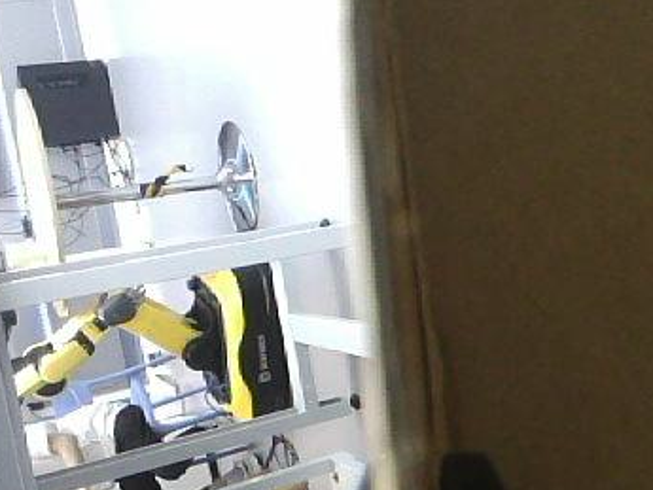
(1) Tell me the distance between the camera and the spot at 337,441. In metres, please.
Solution: 2.97 m
(2) The spot at 231,173 or the spot at 260,243, farther from camera?
Solution: The spot at 231,173
(3) Compared to the spot at 175,16, how much farther from the lens is the spot at 114,6 (metres)?
Solution: 0.81 m
(4) If I'm looking through this camera, how far away is the spot at 4,373 (metres)?
Solution: 1.49 m
(5) What depth would a depth sensor at the camera report for the spot at 182,301 (metres)?
Solution: 3.65 m
(6) Compute the norm of the vector from the spot at 337,441 to the spot at 4,373. In metres, please.
Solution: 1.63 m
(7) In the actual world, the spot at 114,6 is how far from the spot at 182,301 (metres)?
Solution: 1.58 m
